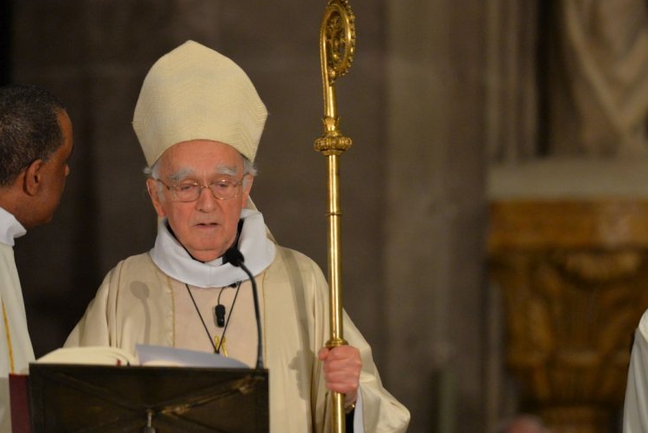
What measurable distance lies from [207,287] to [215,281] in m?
0.06

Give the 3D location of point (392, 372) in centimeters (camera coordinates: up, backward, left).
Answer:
(-68, -1460, -30)

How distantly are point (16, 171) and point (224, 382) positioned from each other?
65.8 inches

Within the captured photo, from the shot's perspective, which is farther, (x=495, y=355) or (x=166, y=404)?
(x=495, y=355)

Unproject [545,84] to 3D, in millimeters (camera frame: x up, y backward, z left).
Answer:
(638, -16154, -1069)

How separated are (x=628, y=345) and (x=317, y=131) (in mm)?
1863

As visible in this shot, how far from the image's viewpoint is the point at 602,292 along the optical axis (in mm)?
15357

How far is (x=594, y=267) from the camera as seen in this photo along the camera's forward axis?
603 inches

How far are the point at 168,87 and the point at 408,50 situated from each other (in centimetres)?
489

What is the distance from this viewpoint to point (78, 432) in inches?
315

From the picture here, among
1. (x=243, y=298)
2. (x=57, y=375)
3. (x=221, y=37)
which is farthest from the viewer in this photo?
(x=221, y=37)

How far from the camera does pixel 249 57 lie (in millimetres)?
14642

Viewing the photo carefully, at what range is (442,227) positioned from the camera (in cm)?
1512

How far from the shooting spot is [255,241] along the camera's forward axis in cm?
992

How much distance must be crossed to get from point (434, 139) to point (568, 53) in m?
1.09

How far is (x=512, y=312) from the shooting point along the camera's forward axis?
15.4m

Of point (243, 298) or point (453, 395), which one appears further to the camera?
point (453, 395)

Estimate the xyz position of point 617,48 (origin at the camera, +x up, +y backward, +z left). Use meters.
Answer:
(0.80, -15.85, -1.39)

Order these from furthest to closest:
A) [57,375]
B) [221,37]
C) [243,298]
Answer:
[221,37], [243,298], [57,375]

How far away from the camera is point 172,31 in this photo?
48.8ft

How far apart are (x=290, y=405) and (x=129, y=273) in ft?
2.42

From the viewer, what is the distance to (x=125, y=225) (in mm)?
14810

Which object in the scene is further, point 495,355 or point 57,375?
point 495,355
